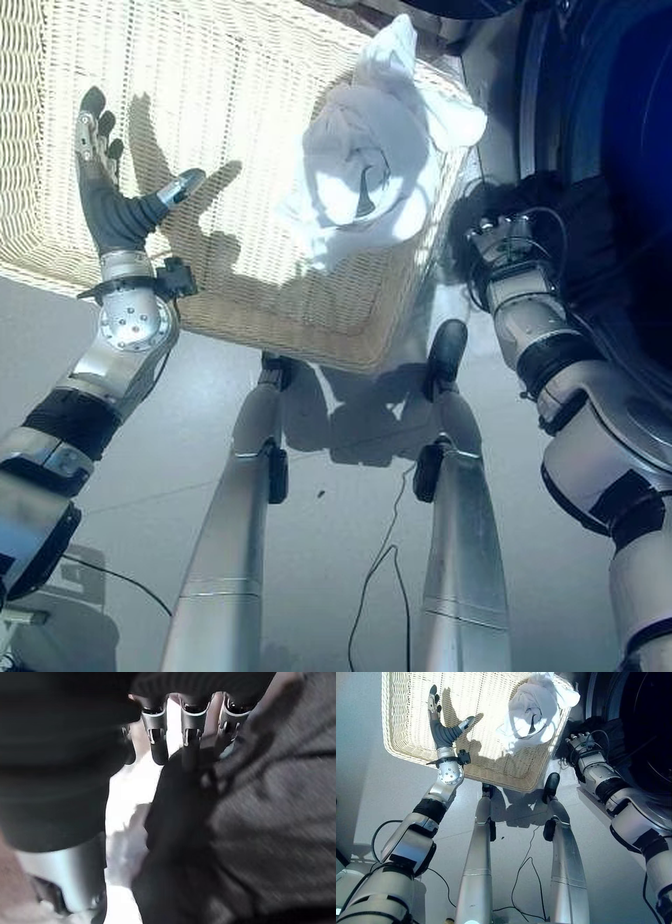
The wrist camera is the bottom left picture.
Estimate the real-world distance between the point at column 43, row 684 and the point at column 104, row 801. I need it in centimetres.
about 3.7 cm
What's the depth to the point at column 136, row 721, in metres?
about 0.064 m
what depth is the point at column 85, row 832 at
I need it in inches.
about 2.9 in
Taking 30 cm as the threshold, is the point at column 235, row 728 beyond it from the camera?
no
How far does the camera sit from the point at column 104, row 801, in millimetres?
about 73 mm
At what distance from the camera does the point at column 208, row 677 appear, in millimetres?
about 70 mm
